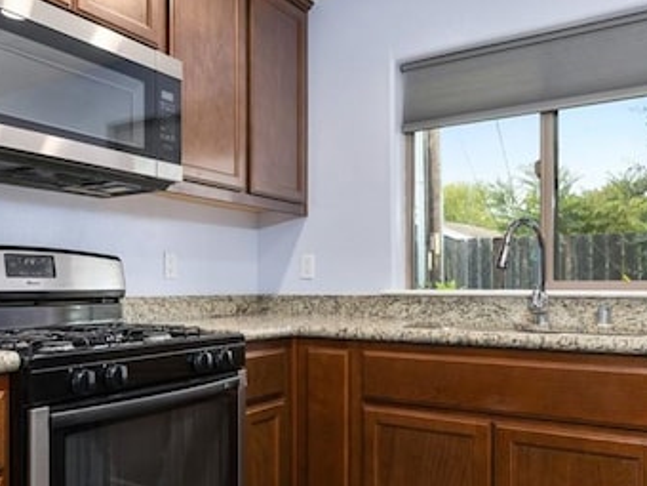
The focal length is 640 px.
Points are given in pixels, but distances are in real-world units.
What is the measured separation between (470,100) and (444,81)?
15 centimetres

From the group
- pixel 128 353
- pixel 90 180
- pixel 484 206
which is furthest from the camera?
pixel 484 206

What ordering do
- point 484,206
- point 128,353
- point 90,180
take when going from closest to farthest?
point 128,353, point 90,180, point 484,206

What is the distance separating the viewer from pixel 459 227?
2794mm

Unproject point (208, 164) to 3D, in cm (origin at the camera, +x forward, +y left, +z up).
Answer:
(237, 43, 29)

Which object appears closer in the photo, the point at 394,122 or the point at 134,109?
the point at 134,109

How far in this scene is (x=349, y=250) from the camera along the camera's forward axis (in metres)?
2.87

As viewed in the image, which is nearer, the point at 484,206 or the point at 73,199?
the point at 73,199

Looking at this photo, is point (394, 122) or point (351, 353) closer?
point (351, 353)

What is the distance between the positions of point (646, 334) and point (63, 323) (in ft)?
6.17

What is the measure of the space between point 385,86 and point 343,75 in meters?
0.22

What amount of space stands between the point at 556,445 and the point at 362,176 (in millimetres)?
1432

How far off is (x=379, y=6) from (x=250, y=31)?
0.61 metres

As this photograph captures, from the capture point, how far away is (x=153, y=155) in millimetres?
2007

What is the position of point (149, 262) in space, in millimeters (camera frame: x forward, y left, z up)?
(2464, 689, -76)

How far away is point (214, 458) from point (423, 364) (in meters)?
0.73

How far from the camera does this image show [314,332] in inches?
88.0

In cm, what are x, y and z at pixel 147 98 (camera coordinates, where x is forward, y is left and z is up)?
(202, 56, 46)

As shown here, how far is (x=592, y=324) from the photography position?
7.55ft

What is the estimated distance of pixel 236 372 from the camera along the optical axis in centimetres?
191

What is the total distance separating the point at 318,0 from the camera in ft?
9.90

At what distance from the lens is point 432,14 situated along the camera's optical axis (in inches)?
108

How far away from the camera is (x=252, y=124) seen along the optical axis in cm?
262
